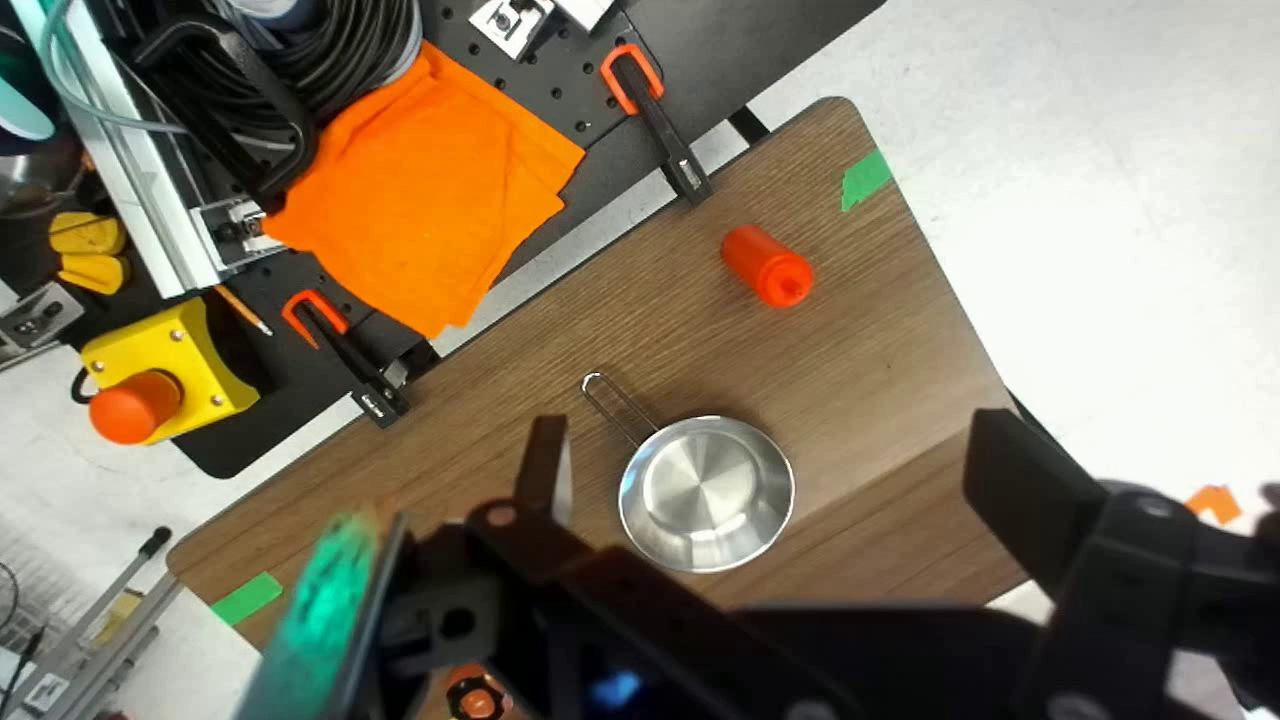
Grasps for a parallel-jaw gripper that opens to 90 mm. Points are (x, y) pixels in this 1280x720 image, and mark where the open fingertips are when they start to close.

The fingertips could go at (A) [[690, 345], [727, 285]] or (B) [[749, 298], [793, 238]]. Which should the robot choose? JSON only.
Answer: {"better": "B", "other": "misses"}

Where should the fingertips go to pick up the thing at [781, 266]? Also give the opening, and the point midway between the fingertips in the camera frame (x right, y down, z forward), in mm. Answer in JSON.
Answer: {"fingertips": [[740, 299], [801, 235]], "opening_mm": 55, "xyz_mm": [84, -58, 466]}

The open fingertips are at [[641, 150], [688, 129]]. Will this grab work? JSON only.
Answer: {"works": true}

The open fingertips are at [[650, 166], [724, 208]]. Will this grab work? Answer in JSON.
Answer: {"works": false, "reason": "blocked"}

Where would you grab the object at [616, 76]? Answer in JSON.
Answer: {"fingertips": [[631, 136], [677, 109]]}

